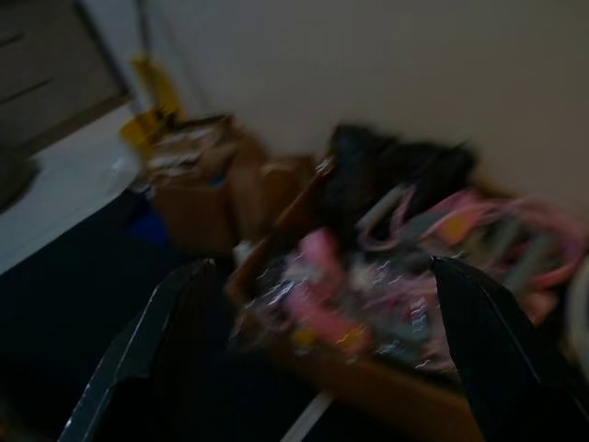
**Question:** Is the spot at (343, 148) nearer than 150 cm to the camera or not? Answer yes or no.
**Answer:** Yes

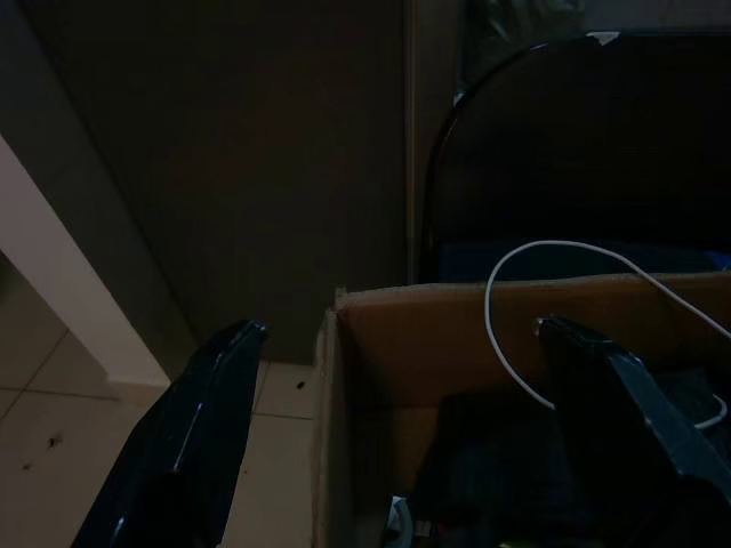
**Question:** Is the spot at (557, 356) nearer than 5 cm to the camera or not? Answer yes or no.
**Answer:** No

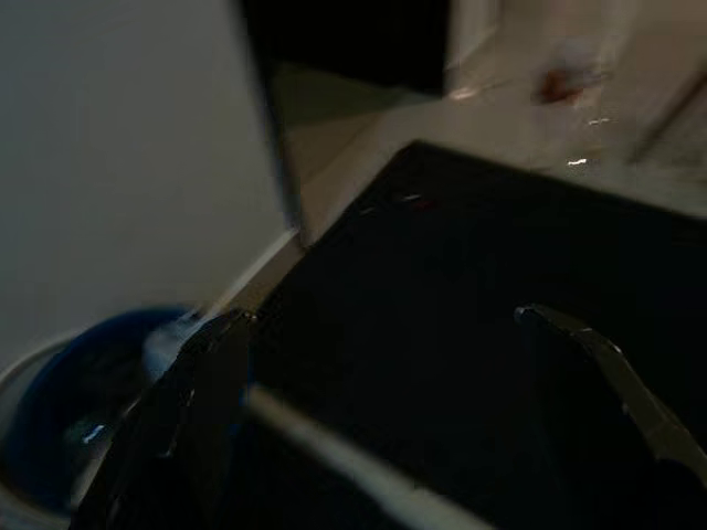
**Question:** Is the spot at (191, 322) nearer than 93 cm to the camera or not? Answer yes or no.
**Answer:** Yes

